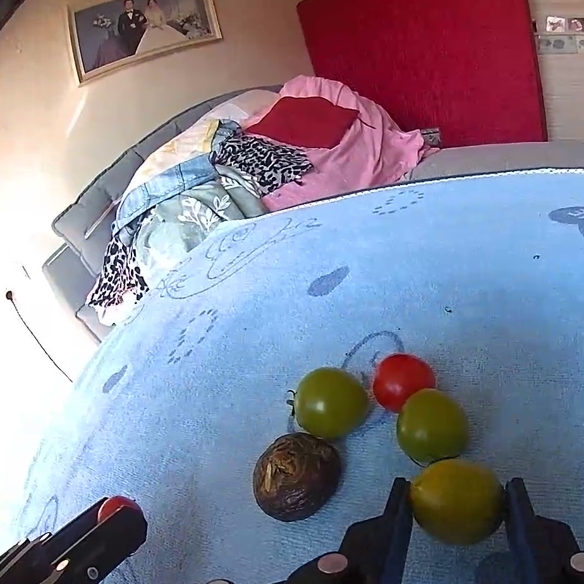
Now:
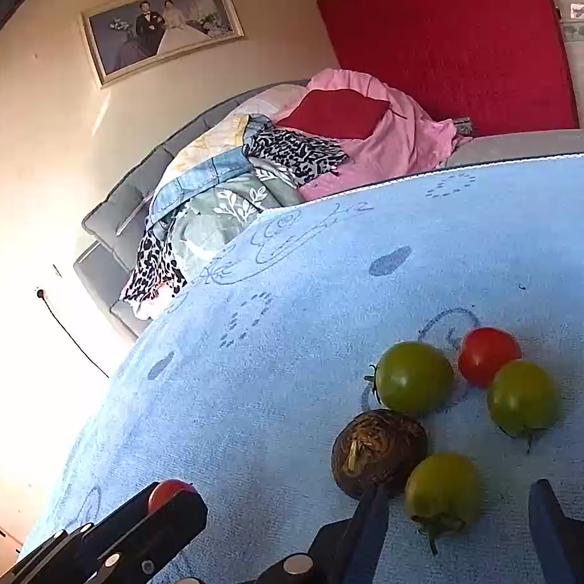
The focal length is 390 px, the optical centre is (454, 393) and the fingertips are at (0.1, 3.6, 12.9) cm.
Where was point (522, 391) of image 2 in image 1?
[429, 421]
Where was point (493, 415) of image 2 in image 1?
[401, 443]
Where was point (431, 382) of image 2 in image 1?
[346, 408]
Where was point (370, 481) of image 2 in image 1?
[284, 503]
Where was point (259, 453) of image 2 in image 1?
[195, 470]
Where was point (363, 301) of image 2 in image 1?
[298, 321]
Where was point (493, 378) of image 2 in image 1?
[402, 407]
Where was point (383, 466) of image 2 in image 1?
[295, 489]
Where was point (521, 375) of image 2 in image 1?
[428, 406]
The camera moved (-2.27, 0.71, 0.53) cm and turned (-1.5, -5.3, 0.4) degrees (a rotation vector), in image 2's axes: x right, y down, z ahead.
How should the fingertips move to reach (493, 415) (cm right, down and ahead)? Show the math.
Match in image 1: (401, 443)
Lens distortion: small
Without the rotation = (401, 443) rotated by (1.5, 5.3, -0.4) degrees = (438, 433)
Parallax in x = 438 - 493 = -55 px
Pixels from centre = 438 - 454 = -16 px
Depth = (focal length * move right - pixels from centre * move ahead) / parallax = (390 * (-2.27) - (-16) * 0.53) / (-55) = (-885.3 - (-8.48)) / (-55) = -876.82 / (-55) = 15.9 cm
Right of the camera = (x - centre x) * depth / focal length = (493 - 454) * 15.9 / 390 = 1.6 cm
Down from the camera = (y - centre y) * depth / focal length = (415 - 393) * 15.9 / 390 = 0.9 cm
Offset = (right, down, depth) - fingertips = (1.6, 0.9, 15.9) - (0.1, 3.6, 12.9) = (1.5, -2.7, 3.0) cm
Between the fingers? no
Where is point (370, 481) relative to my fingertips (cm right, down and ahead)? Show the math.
Match in image 1: (284, 503)
Lens distortion: too large to triangulate
Estimated depth: about 14.2 cm
Right of the camera: about -3.2 cm
Down from the camera: about 3.3 cm
Offset = (right, down, depth) - fingertips = (-3.2, 3.3, 14.2) - (0.1, 3.6, 12.9) = (-3.3, -0.3, 1.3) cm
Between the fingers? maybe
